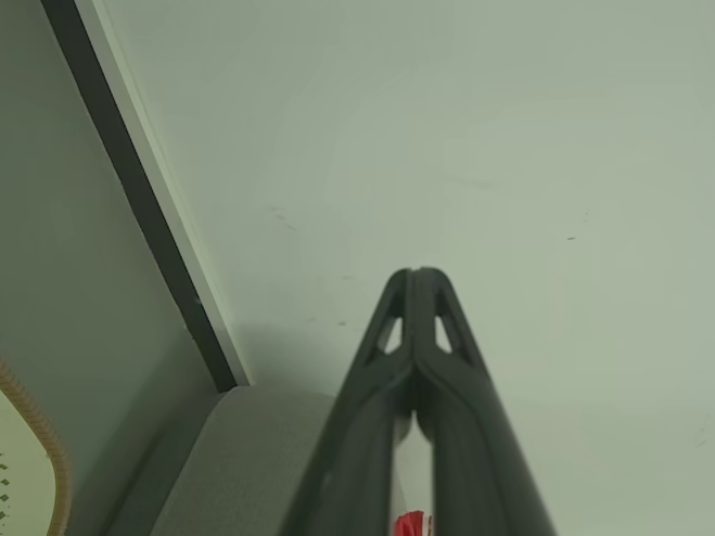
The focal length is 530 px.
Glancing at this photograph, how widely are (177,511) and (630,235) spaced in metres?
0.646

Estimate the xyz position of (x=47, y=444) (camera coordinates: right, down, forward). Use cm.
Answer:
(-24.2, 13.9, 42.7)

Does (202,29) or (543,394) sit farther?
(543,394)

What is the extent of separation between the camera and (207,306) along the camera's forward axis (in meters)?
0.791

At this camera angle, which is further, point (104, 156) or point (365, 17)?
point (104, 156)

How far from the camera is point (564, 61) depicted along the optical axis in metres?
0.541

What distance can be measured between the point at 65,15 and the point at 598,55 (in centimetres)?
57.8

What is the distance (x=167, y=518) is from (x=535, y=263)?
55.8 centimetres

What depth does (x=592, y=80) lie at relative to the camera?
21.48 inches

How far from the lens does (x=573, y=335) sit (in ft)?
2.235

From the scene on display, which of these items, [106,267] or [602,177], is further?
[106,267]

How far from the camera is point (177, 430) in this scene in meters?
0.810

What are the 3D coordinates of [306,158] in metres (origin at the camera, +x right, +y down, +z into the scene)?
(-0.059, -0.132, 0.644)

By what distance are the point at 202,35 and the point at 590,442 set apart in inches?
29.90

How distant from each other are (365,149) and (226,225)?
21.7 cm

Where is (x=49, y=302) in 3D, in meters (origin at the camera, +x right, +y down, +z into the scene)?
(-0.357, 0.040, 0.640)

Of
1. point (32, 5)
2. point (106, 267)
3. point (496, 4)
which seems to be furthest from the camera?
point (106, 267)

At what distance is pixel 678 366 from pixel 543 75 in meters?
0.434

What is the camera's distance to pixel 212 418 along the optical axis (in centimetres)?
81.0

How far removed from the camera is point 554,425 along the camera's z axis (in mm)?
765

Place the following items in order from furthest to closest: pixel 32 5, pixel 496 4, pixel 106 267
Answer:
pixel 106 267 → pixel 32 5 → pixel 496 4

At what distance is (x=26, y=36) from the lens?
60.2cm

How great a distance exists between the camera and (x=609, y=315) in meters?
0.646
